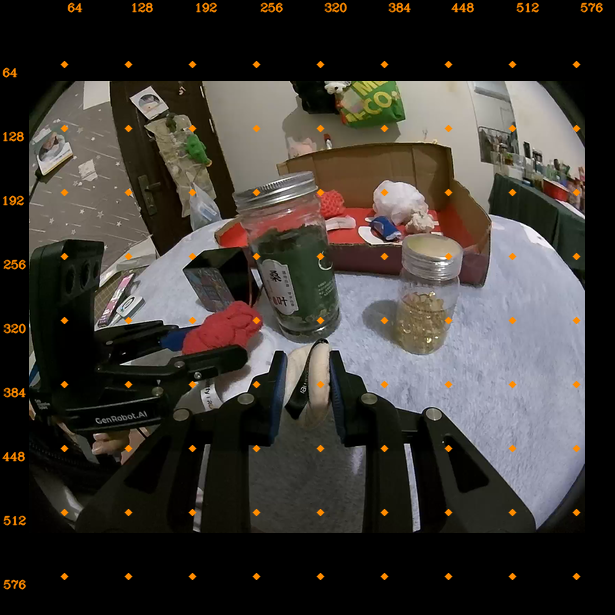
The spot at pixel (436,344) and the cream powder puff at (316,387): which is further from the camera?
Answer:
the spot at pixel (436,344)
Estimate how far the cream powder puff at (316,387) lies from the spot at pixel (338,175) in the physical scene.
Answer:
approximately 43.0 cm
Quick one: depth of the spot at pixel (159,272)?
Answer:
approximately 43.9 cm
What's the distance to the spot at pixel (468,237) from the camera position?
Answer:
approximately 19.6 cm
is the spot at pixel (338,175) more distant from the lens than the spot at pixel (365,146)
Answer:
yep
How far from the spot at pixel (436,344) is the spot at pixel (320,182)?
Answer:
approximately 41.5 cm
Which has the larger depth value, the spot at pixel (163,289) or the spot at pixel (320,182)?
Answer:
the spot at pixel (320,182)
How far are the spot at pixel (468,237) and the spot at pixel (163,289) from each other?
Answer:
approximately 50.0 cm
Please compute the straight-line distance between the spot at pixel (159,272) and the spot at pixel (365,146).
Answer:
approximately 54.3 cm
